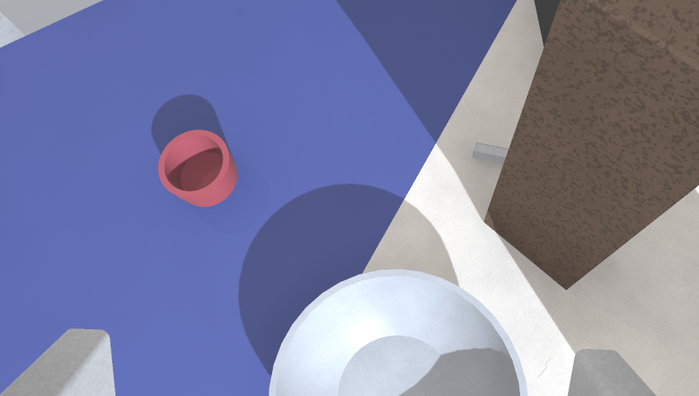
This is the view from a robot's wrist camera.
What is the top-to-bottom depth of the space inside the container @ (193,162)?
0.02 meters.
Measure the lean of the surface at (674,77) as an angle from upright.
0 deg.
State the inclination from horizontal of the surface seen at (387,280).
74 deg.
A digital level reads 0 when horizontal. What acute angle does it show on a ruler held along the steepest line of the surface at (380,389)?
0 deg.
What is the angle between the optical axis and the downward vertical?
21 deg.
